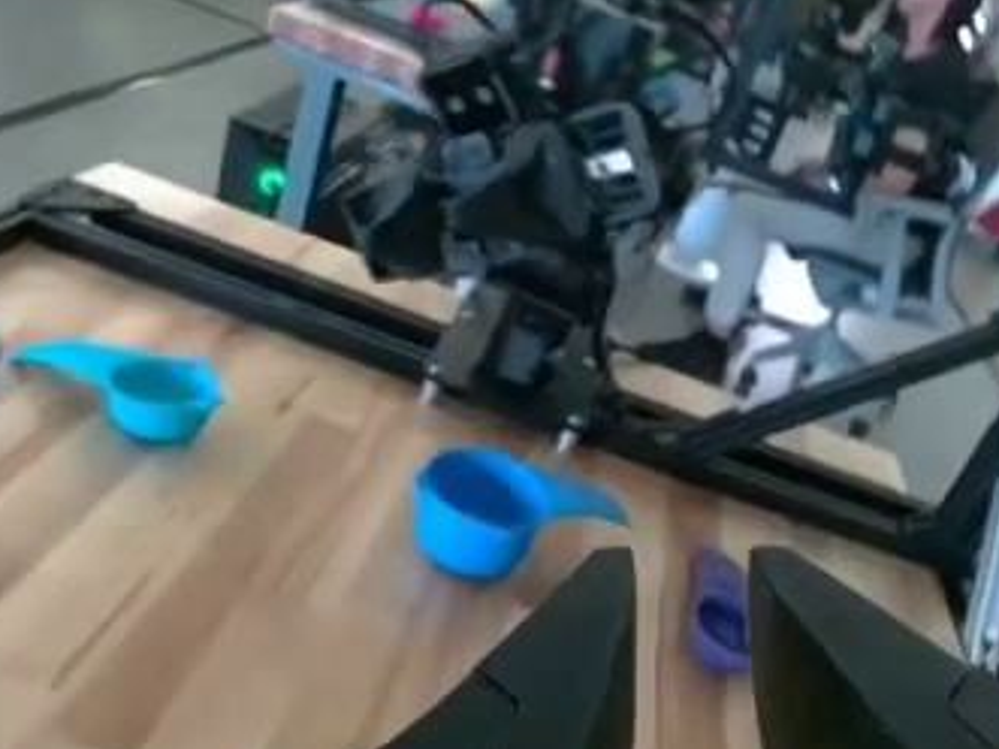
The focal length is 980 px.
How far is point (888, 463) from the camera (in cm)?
92.0
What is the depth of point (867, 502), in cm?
80.2
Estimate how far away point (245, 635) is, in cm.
47.4
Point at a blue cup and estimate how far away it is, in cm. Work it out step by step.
Location: (490, 496)
Edge pixels: (417, 539), (566, 474)
Apparent size = √((566 - 417)² + (539 - 474)²) = 163 px
True size ≈ 10.1 cm
Depth = focal length × true size / apparent size = 980 × 10.1 / 163 = 60.7 cm
